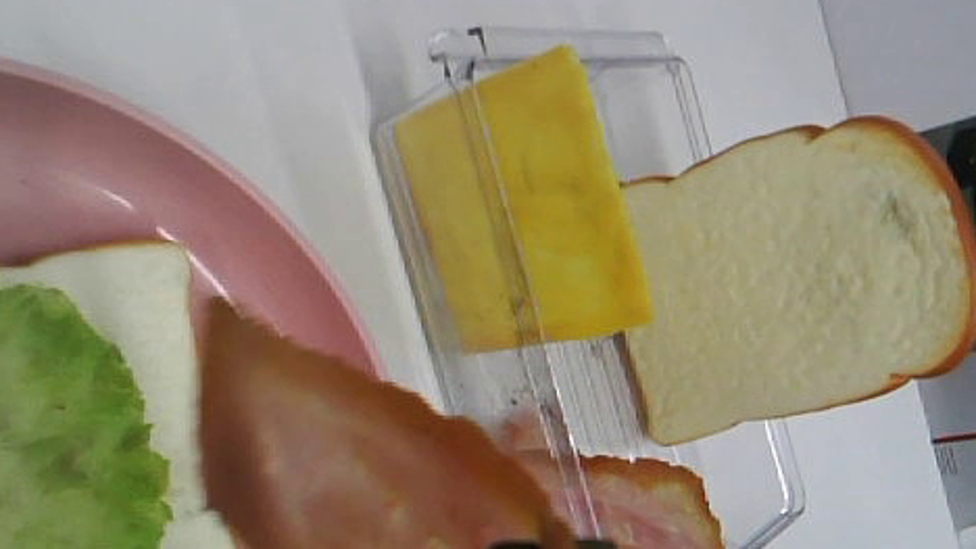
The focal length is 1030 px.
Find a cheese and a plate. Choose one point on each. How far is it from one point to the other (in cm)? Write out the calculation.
Cheese: at (539, 113), depth: about 28.8 cm
Plate: at (7, 155), depth: about 23.2 cm
Gap in the image plane: about 12.1 cm
Depth gap = 28.8 - 23.2 = 5.6 cm
Distance = sqrt(gap in the image plane^2 + depth gap^2) = sqrt(12.1^2 + 5.6^2) = 13.3 cm
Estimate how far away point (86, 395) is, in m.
0.22
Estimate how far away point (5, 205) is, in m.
0.24
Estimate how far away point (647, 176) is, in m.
0.43
